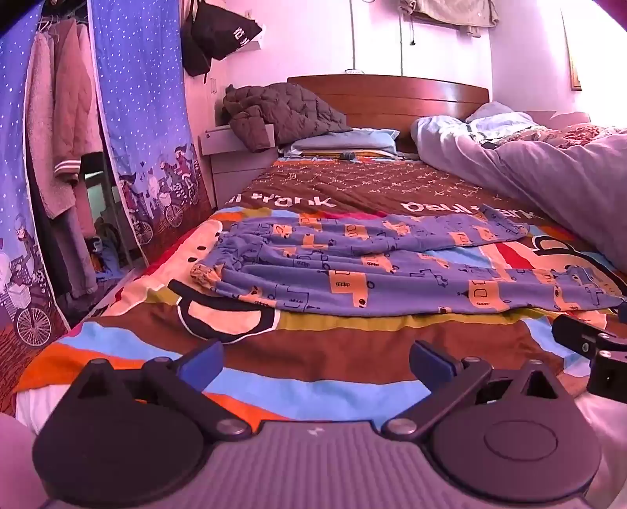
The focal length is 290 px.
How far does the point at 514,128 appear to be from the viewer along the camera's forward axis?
1.124 m

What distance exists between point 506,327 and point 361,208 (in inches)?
18.32

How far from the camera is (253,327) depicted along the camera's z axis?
0.911 feet

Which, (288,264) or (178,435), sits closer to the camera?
(178,435)

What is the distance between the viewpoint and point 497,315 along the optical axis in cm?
28.2

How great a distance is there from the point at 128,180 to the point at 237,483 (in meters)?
1.013

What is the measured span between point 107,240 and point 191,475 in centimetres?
130.4

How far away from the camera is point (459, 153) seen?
100.5 cm

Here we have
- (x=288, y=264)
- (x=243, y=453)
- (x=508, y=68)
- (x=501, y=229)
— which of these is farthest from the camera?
(x=508, y=68)

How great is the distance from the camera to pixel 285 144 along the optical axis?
4.994 feet

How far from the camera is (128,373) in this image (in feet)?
0.264

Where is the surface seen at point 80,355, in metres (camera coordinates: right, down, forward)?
(-0.191, 0.067, 0.170)

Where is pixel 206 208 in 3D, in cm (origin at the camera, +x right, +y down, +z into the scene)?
(-54.2, -31.7, 133.2)

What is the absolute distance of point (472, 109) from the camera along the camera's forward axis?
1646 millimetres

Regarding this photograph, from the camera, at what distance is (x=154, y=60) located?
0.802m

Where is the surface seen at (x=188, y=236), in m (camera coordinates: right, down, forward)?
(-0.226, -0.063, 0.473)

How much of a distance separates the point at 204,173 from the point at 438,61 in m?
1.814

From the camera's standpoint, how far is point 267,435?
56mm

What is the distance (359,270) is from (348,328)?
108mm

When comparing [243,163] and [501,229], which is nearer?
[501,229]

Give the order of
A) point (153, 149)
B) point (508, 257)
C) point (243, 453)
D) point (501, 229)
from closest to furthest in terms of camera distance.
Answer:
point (243, 453), point (508, 257), point (501, 229), point (153, 149)

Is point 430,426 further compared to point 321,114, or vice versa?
point 321,114

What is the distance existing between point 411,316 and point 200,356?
23.5cm
